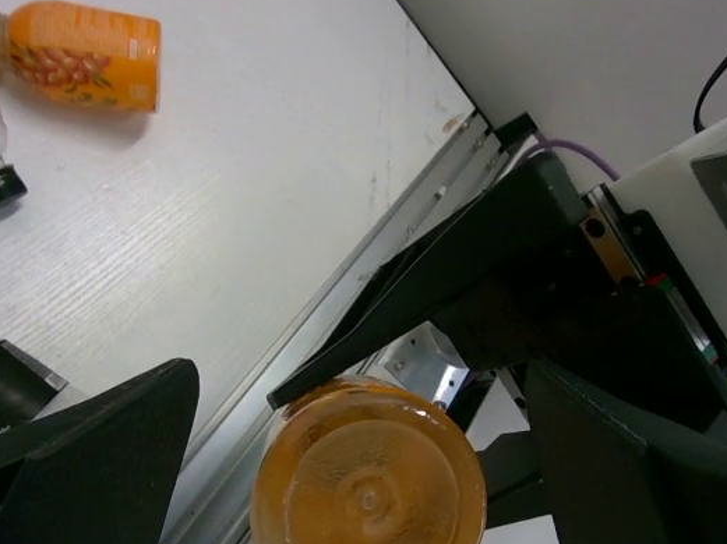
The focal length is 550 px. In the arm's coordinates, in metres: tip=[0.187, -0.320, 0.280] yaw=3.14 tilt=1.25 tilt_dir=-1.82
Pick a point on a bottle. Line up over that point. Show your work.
Bottle: at (84, 55)
Going straight down, the gripper lands at: (290, 388)
Gap right in the picture ~ -0.069 m
Gap up in the picture ~ 0.226 m
Picture right, in the arm's axes = (cos(yaw), sin(yaw)) = (cos(3.14), sin(3.14)) = (-1.000, 0.002)
Picture up, in the arm's axes = (-sin(yaw), cos(yaw)) = (-0.002, -1.000)
Move = gap right * picture right + gap up * picture up = -0.069 * (-1.000, 0.002) + 0.226 * (-0.002, -1.000) = (0.069, -0.226) m
Target = tip + move = (0.187, -0.320) + (0.069, -0.226) = (0.256, -0.546) m
Distance to move = sqrt(0.069**2 + (-0.226)**2) = 0.236 m
Lined up to begin with (within 0.02 m)? 0.236 >= 0.02, so no
